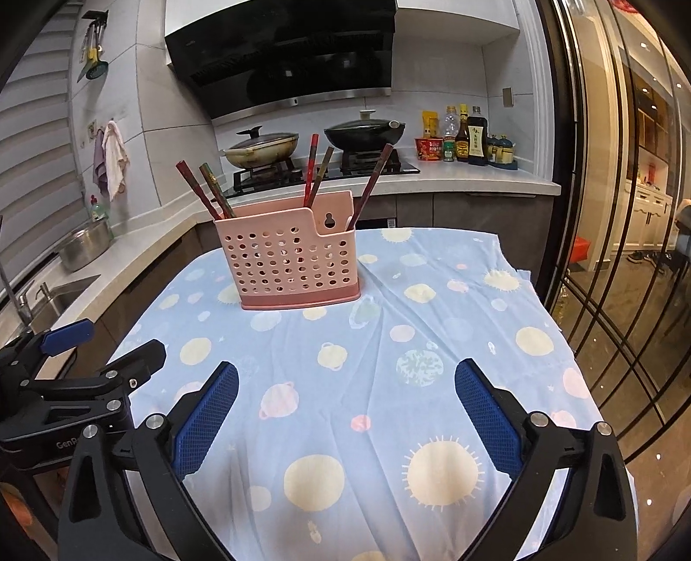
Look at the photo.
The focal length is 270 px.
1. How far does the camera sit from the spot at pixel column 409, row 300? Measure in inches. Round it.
~15in
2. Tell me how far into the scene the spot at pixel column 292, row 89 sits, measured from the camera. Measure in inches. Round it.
~39in
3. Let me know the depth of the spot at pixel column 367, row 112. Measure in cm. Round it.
~85cm
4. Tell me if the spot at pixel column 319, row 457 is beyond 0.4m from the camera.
No
